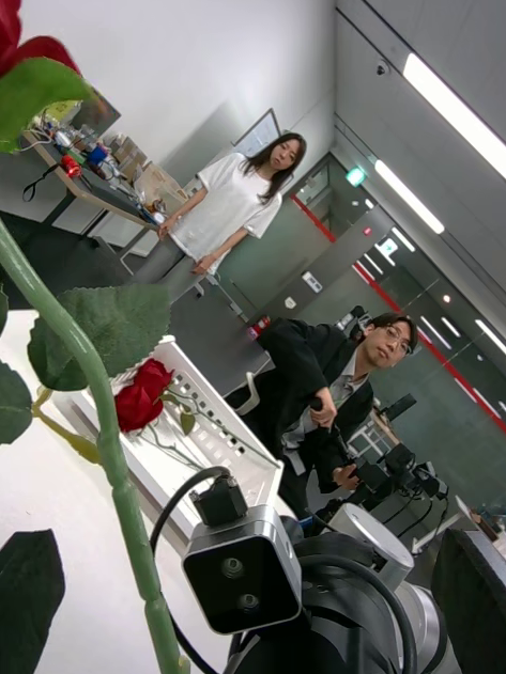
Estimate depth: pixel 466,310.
I'd estimate 518.4 centimetres.
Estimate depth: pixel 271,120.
I'd estimate 336.5 centimetres.
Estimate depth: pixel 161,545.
I'd estimate 60.0 centimetres.
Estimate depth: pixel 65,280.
I'd estimate 267.1 centimetres.
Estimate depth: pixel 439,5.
I'd estimate 251.8 centimetres.
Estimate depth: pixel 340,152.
I'd estimate 553.5 centimetres.
